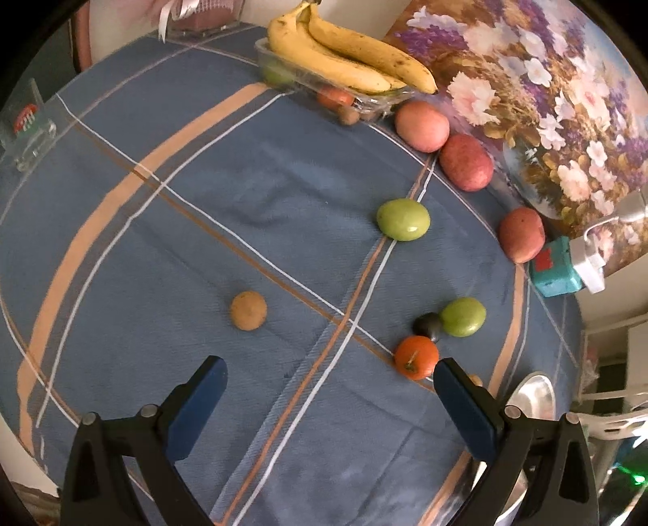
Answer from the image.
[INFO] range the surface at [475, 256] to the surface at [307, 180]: 0.211m
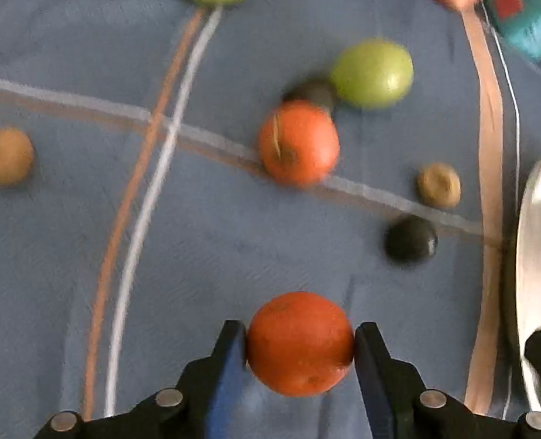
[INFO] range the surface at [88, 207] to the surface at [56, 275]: 0.034m
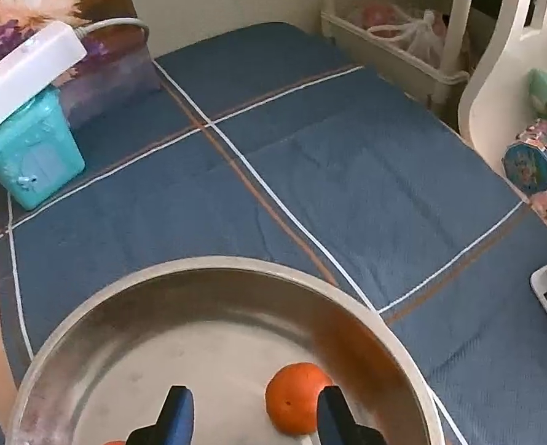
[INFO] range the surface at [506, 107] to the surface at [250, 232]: 0.296m
